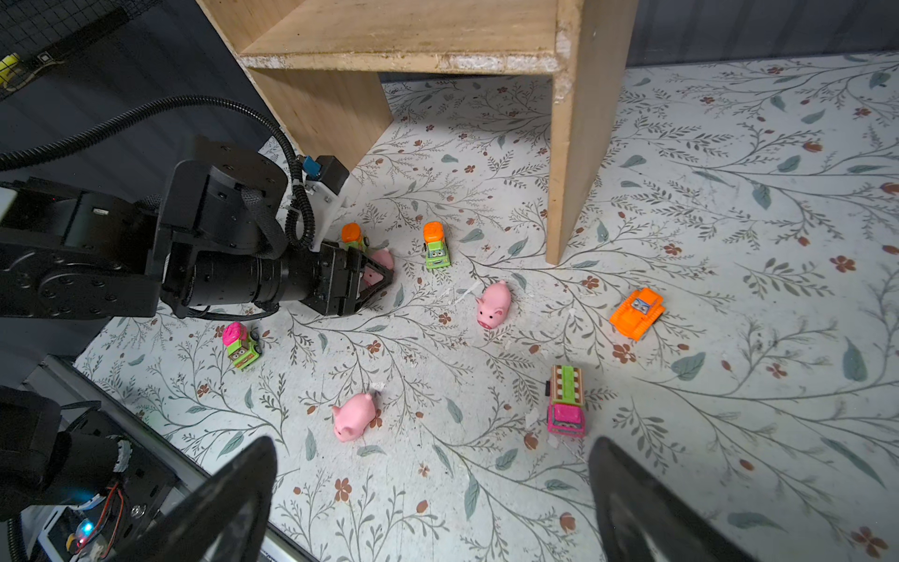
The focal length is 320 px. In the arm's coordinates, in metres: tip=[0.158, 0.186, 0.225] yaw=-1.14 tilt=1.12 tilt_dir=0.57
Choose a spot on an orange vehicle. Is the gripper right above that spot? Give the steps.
Orange vehicle: pixel (641, 309)
Going straight down, the gripper lands at: (501, 494)
Gap right in the picture ≈ 0.145 m
Gap up in the picture ≈ 0.127 m
Picture right, in the arm's axes = (cos(yaw), sin(yaw)) = (cos(-1.14), sin(-1.14)) = (0.418, -0.909)
Picture up, in the arm's axes = (-sin(yaw), cos(yaw)) = (0.909, 0.418)
Move = gap right · picture right + gap up · picture up = 0.145 · (0.418, -0.909) + 0.127 · (0.909, 0.418) = (0.176, -0.079) m
Goal = tip + move = (0.158, 0.186) + (0.176, -0.079) = (0.334, 0.107) m
Length of the move = √(0.176² + (-0.079)²) = 0.193 m
Lined up (within 0.02 m)? 0.193 ≥ 0.02, so no
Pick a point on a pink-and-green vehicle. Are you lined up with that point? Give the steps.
Pink-and-green vehicle: pixel (239, 342)
Going straight down, the gripper lands at: (501, 494)
Gap right in the picture ≈ -0.295 m
Gap up in the picture ≈ 0.151 m
Picture right, in the arm's axes = (cos(yaw), sin(yaw)) = (cos(-1.14), sin(-1.14)) = (0.418, -0.909)
Picture up, in the arm's axes = (-sin(yaw), cos(yaw)) = (0.909, 0.418)
Move = gap right · picture right + gap up · picture up = -0.295 · (0.418, -0.909) + 0.151 · (0.909, 0.418) = (0.014, 0.331) m
Goal = tip + move = (0.158, 0.186) + (0.014, 0.331) = (0.172, 0.517) m
Length of the move = √(0.014² + 0.331²) = 0.331 m
Lined up (within 0.02 m)? 0.331 ≥ 0.02, so no
